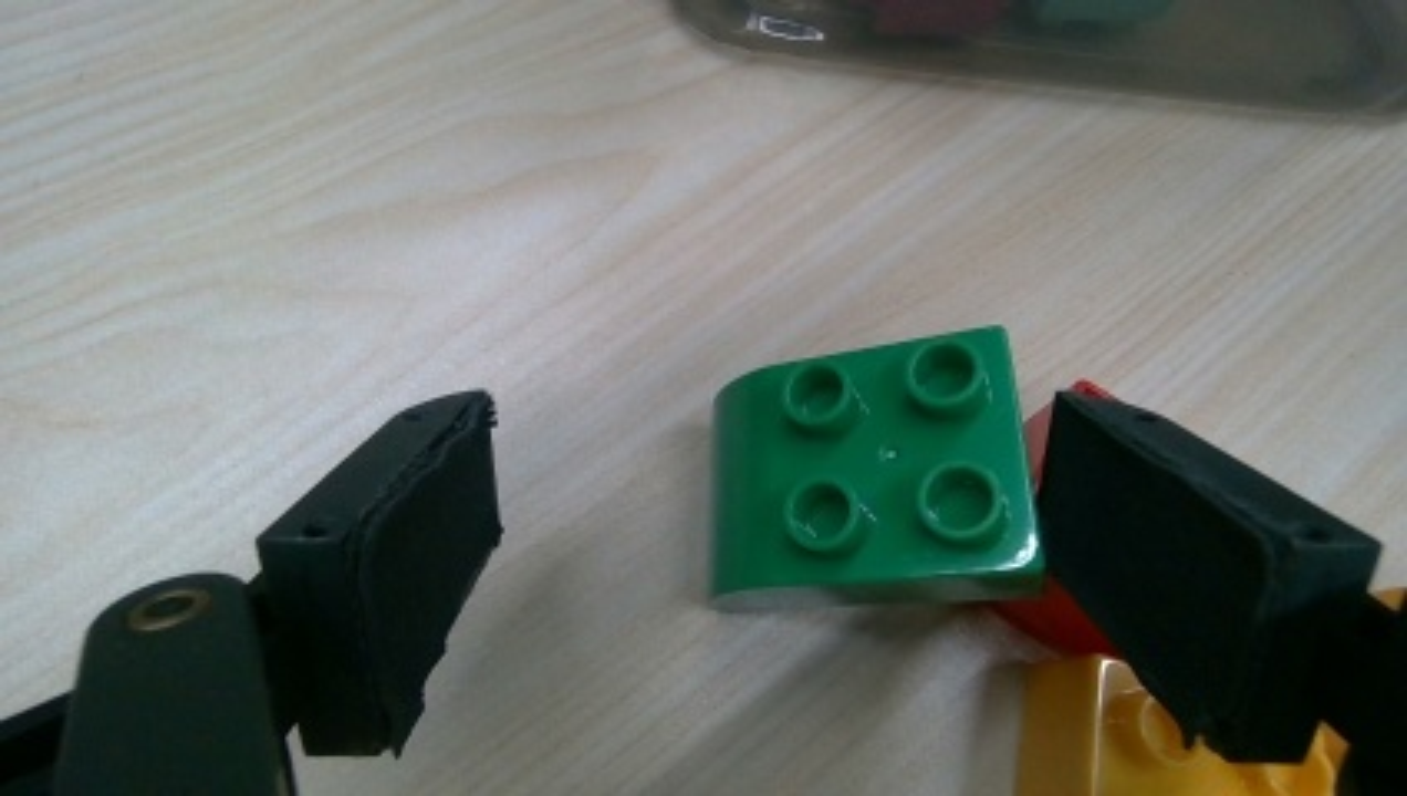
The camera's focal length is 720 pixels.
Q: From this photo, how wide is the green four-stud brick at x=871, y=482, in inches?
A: 1.7 inches.
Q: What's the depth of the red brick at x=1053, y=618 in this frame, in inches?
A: 4.3 inches.
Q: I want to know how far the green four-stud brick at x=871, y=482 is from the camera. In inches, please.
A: 4.0 inches.
